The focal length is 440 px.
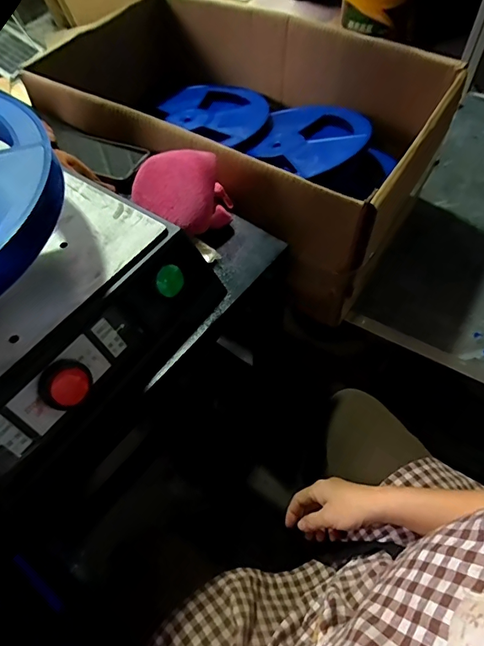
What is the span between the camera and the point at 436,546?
29.0 cm

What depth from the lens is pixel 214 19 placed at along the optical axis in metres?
0.890

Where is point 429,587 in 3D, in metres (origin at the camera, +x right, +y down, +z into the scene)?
(0.114, 0.161, 0.265)

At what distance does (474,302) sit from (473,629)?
25.25 inches

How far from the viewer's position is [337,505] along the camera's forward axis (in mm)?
522

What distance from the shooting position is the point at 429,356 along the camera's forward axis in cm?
70.7

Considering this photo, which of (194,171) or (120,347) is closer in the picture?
(120,347)

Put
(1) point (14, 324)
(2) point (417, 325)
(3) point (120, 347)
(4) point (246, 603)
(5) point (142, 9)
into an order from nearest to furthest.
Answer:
(1) point (14, 324)
(3) point (120, 347)
(4) point (246, 603)
(2) point (417, 325)
(5) point (142, 9)

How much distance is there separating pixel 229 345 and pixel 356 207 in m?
0.413

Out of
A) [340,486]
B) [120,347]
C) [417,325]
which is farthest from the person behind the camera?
[417,325]

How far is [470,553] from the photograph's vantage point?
0.864ft

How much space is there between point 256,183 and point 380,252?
323 mm

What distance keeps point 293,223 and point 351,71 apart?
385 millimetres

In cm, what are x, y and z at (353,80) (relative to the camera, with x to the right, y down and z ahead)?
(20.2, -44.1, 79.1)

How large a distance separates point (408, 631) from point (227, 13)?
101.2 centimetres

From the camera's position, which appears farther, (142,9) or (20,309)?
(142,9)

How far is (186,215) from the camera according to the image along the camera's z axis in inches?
20.30

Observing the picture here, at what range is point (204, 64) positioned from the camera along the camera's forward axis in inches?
38.27

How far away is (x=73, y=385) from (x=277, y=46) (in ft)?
2.539

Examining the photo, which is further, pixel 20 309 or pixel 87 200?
pixel 87 200

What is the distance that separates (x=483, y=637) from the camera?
0.700ft

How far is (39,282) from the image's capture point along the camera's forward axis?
41.1 cm

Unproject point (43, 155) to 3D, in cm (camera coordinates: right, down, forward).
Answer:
(-17.1, -14.5, 37.8)
